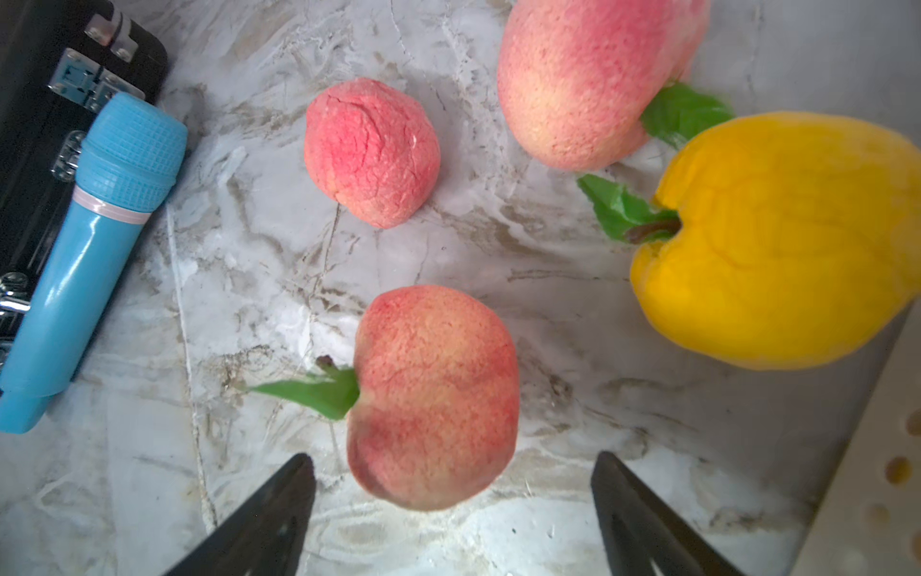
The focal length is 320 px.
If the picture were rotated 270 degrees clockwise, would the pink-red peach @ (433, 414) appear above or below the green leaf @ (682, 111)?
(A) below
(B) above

(A) below

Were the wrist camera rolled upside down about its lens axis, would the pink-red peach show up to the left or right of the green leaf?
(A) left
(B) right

(B) right

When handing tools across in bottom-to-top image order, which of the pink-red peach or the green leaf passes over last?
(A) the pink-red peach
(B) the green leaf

(B) the green leaf

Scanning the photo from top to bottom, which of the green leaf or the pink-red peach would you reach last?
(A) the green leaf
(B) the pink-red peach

(B) the pink-red peach

